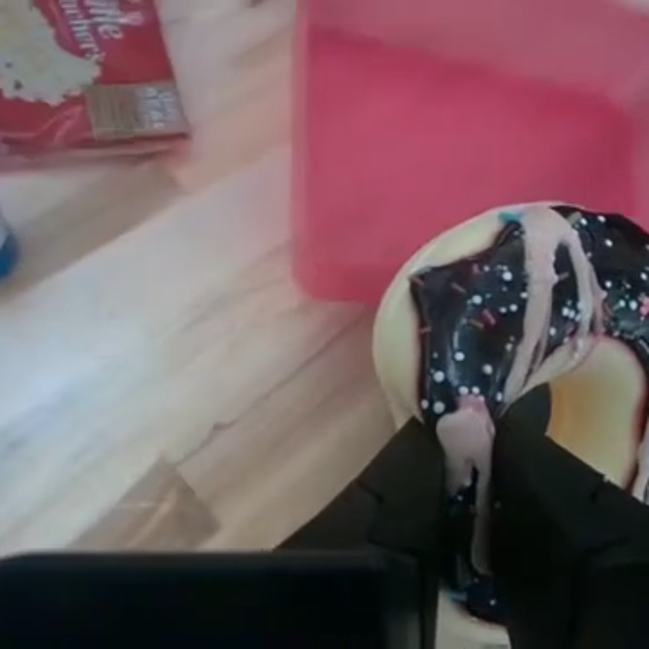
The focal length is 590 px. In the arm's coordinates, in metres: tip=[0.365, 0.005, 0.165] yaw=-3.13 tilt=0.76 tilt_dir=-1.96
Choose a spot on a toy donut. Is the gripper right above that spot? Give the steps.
Toy donut: pixel (541, 298)
Going straight down, the gripper lands at: (297, 493)
Offset right in the picture ≈ 0.006 m
Offset up in the picture ≈ 0.020 m
Picture right, in the arm's axes = (cos(yaw), sin(yaw)) = (cos(-3.13), sin(-3.13)) = (-1.000, -0.012)
Picture up, in the arm's axes = (-sin(yaw), cos(yaw)) = (0.012, -1.000)
Move = offset right × picture right + offset up × picture up = 0.006 × (-1.000, -0.012) + 0.020 × (0.012, -1.000) = (-0.006, -0.020) m
New position = tip + move = (0.365, 0.005) + (-0.006, -0.020) = (0.359, -0.015) m
Distance to move = √((-0.006)² + (-0.020)²) = 0.021 m
Lined up (within 0.02 m)? 0.021 ≥ 0.02, so no
